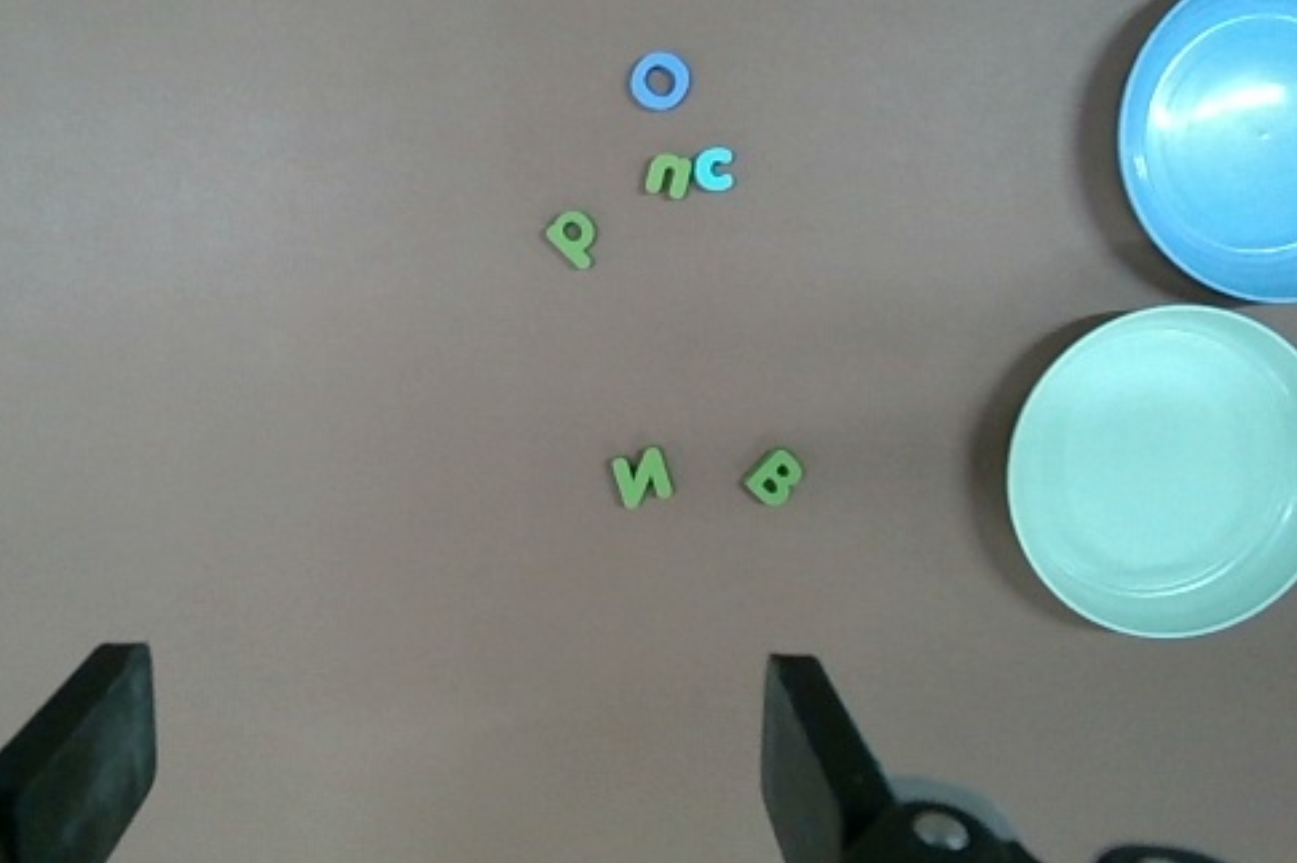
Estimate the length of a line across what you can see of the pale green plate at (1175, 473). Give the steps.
Actual size ~ 19.7 cm
Edge pixels: (1175, 306), (1175, 636)
Apparent size = 636 - 306 = 330 px
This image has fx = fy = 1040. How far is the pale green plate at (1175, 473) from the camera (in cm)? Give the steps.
Distance = focal length * actual size / apparent size = 1040 * 19.7 / 330 = 62.1 cm
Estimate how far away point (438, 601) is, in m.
0.632
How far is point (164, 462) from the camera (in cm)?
62.5
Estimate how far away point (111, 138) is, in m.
0.610
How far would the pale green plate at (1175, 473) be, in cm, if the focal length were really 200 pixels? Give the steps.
Distance = focal length * actual size / apparent size = 200 * 19.7 / 330 = 11.9 cm
